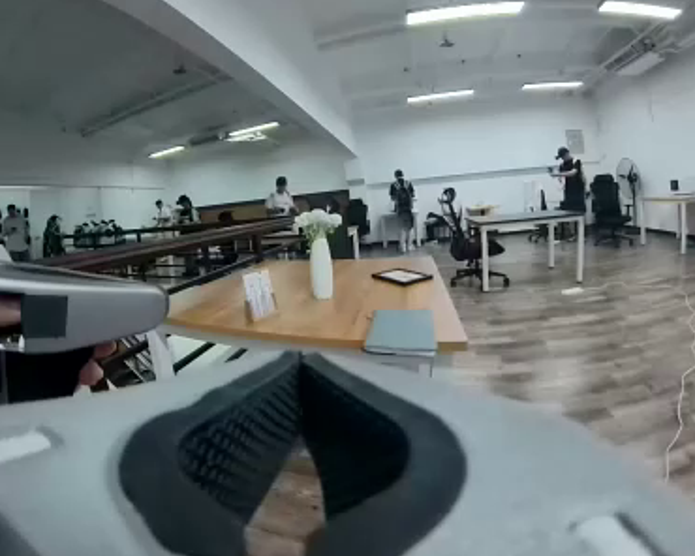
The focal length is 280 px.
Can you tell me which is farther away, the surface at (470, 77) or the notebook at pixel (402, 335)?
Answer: surface at (470, 77)
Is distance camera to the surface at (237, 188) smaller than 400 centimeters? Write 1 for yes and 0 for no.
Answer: 0
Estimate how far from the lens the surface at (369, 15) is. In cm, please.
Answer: 284.5
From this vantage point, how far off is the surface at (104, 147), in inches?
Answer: 164.0
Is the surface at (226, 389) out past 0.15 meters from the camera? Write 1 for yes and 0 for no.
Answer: 0
